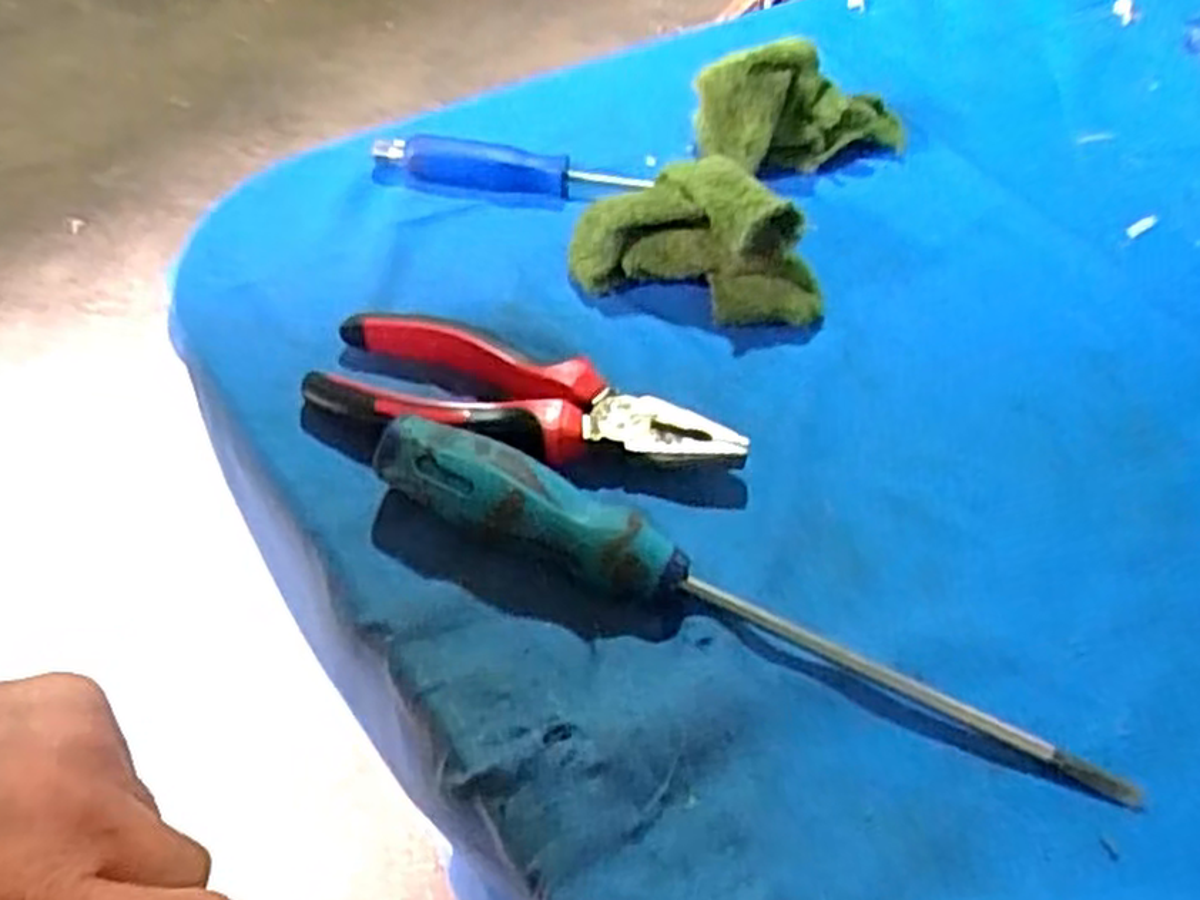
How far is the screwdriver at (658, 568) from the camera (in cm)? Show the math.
Opposite edges: (377, 447), (1141, 795)
True size across the line of sight ≈ 25.9 cm
Apparent size = √((1141 - 377)² + (795 - 447)²) = 840 px
Focal length ≈ 1010 px
Depth = focal length · true size / apparent size = 1010 · 25.9 / 840 = 31.1 cm
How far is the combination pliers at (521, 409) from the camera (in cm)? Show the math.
Opposite edges: (343, 340), (745, 438)
True size across the line of sight ≈ 15.1 cm
Apparent size = √((745 - 343)² + (438 - 340)²) = 414 px
Depth = focal length · true size / apparent size = 1010 · 15.1 / 414 = 36.8 cm
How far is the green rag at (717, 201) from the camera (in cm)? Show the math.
Opposite edges: (570, 276), (903, 125)
True size across the line of sight ≈ 16.5 cm
Apparent size = √((903 - 570)² + (276 - 125)²) = 366 px
Depth = focal length · true size / apparent size = 1010 · 16.5 / 366 = 45.5 cm
